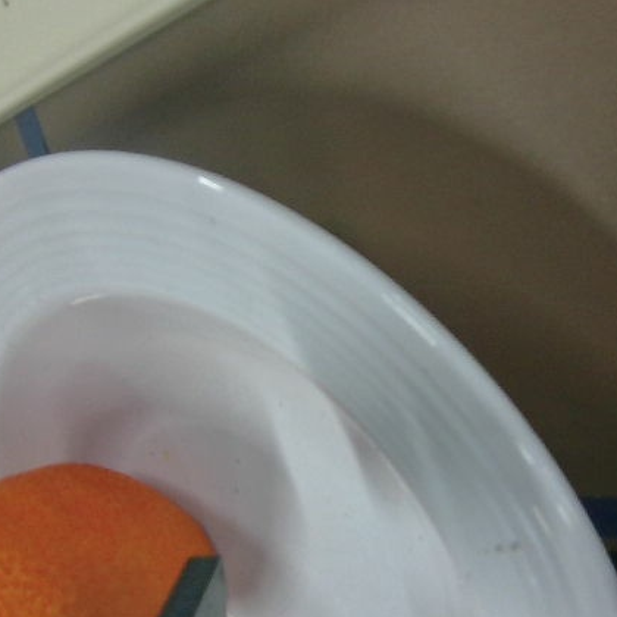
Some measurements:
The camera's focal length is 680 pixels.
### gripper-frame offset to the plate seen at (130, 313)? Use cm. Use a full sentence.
The TCP reaches the plate seen at (130, 313) after a tool-frame translation of 6.7 cm left, 6.2 cm up and 1.0 cm forward.

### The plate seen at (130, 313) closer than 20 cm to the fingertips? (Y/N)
Y

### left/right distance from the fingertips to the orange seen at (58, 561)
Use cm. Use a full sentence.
Laterally, the orange seen at (58, 561) lies away from the gripper tips by 8.2 cm left.

